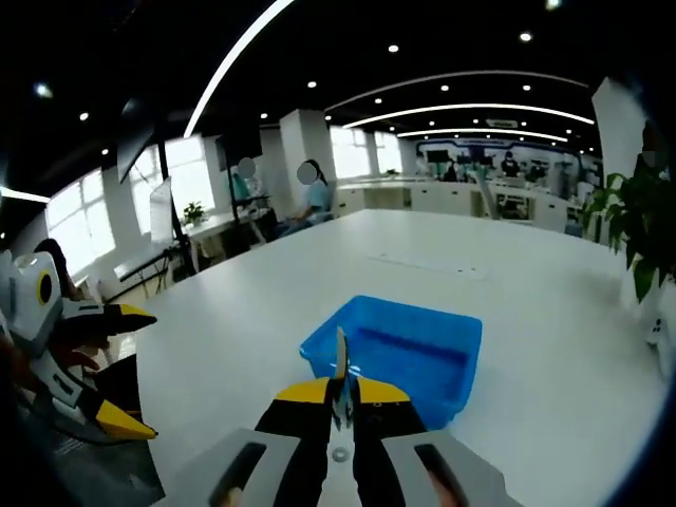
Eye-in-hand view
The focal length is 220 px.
* **the surface at [305, 352] z distance from camera:** 0.7 ft.
* **the surface at [432, 163] z distance from camera:** 15.2 ft.
* **the surface at [292, 149] z distance from camera:** 12.0 ft.
* **the surface at [269, 255] z distance from camera:** 2.3 ft.
* **the surface at [201, 429] z distance from camera:** 0.5 ft.
* **the surface at [393, 168] z distance from camera:** 17.2 ft.
